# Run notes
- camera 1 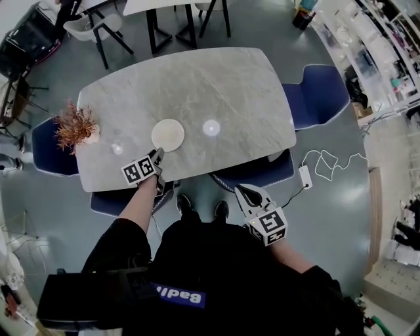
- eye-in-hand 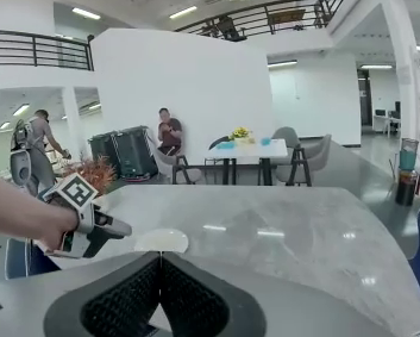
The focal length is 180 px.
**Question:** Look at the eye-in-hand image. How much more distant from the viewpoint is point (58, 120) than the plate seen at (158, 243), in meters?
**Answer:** It's 4.52 metres farther away.

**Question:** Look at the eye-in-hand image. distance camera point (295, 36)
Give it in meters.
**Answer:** It's 3.64 metres away.

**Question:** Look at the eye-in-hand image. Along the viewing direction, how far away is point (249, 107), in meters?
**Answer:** Roughly 3.11 metres.

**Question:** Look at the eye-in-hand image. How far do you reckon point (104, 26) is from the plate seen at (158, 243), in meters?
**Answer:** About 7.62 metres apart.

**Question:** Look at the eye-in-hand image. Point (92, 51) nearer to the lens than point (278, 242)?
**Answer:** Nope.

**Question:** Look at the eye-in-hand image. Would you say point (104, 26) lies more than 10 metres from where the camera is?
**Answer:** Nope.

